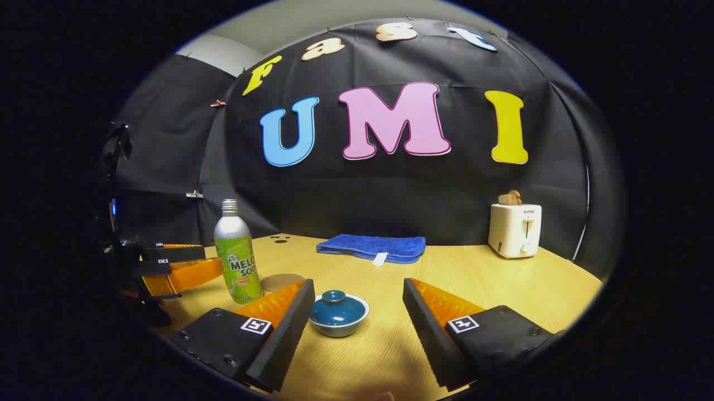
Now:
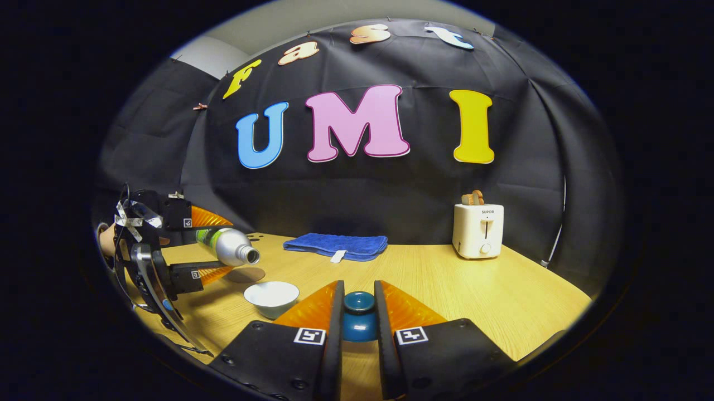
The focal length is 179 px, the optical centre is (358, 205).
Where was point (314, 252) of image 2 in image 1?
[351, 254]
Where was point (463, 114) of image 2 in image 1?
[499, 114]
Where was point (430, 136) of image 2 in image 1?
[469, 136]
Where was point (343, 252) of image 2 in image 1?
[385, 254]
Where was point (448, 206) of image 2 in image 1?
[484, 207]
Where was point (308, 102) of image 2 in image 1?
[341, 97]
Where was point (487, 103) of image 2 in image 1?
[519, 104]
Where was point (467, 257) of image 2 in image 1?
[507, 256]
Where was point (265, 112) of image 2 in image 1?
[293, 108]
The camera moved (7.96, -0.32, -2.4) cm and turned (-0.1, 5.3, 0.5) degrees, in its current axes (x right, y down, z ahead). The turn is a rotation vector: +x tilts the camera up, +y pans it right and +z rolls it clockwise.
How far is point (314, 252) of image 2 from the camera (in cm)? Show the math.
In image 1: (351, 254)
Lens distortion: too large to triangulate
Depth by eye: about 60.0 cm
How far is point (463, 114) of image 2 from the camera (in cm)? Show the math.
In image 1: (499, 114)
Lens distortion: too large to triangulate
Depth by eye: about 45.1 cm
